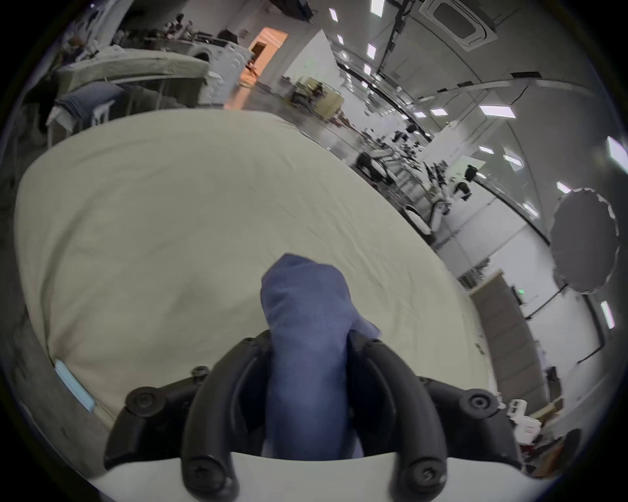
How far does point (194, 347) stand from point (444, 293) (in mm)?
860

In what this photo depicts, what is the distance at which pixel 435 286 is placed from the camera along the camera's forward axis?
64.1cm

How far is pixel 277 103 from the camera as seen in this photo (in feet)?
13.474

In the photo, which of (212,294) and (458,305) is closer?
(212,294)

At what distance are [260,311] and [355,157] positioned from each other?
5182 millimetres

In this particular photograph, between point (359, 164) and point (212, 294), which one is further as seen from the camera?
point (359, 164)

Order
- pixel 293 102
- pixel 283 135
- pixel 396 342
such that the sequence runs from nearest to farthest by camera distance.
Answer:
pixel 396 342, pixel 283 135, pixel 293 102

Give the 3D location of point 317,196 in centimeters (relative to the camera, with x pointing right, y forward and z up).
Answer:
(0.7, 46.4, 14.3)

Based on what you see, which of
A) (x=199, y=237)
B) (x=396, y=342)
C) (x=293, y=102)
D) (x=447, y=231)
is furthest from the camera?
(x=293, y=102)

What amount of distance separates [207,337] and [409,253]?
693 mm

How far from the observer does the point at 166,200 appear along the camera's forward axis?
0.200 meters

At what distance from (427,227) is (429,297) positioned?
93.38 inches

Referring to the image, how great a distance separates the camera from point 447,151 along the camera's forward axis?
4.295 m

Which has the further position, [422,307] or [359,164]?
[359,164]

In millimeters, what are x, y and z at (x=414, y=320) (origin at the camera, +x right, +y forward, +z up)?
(239, 382, -162)

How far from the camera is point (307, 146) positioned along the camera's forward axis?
74.3 centimetres

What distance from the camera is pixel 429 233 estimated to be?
95.77 inches

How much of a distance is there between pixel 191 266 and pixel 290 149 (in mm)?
568

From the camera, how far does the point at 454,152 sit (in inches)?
165.94

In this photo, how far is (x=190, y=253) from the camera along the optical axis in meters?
0.186

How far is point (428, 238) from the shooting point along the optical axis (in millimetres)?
2463

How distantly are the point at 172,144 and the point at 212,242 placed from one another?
0.265 meters

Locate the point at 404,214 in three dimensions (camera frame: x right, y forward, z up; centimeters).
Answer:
(135.0, 253.5, 55.8)
